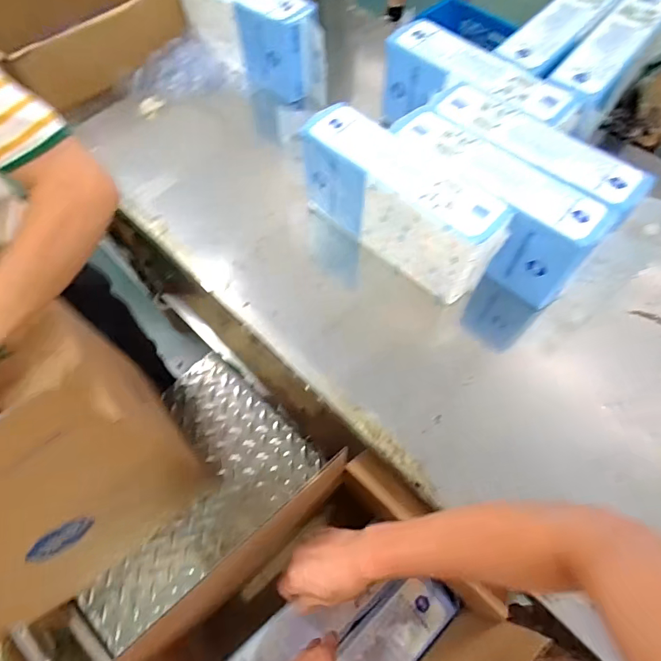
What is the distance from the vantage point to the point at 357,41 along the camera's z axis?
1.427m

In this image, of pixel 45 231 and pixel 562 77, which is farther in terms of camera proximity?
pixel 562 77

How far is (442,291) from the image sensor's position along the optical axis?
670 millimetres

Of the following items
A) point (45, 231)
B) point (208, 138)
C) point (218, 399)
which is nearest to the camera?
point (45, 231)

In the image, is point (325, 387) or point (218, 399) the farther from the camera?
point (218, 399)

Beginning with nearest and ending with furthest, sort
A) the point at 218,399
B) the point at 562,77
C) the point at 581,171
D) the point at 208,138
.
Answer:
1. the point at 581,171
2. the point at 562,77
3. the point at 208,138
4. the point at 218,399

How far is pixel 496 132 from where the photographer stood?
642 mm

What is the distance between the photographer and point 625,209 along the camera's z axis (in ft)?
1.892

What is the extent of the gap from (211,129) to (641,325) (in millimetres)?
837

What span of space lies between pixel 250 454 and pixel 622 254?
757mm

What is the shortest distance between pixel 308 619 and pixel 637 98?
1040 millimetres

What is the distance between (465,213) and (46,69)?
832mm

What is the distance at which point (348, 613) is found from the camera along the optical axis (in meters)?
0.649

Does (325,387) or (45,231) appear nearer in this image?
(45,231)

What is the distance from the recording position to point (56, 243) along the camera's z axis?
18.15 inches

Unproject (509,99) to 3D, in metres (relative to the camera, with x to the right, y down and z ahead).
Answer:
(0.278, -0.359, 0.680)

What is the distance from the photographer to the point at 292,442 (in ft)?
3.046

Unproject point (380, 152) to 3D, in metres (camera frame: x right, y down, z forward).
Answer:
(0.071, -0.256, 0.629)

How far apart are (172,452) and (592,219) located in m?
0.672

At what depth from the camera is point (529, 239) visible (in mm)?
593

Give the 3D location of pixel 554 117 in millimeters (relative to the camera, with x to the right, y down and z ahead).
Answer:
(341, -325, 668)

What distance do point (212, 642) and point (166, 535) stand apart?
0.673 feet

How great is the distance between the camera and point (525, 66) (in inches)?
28.76
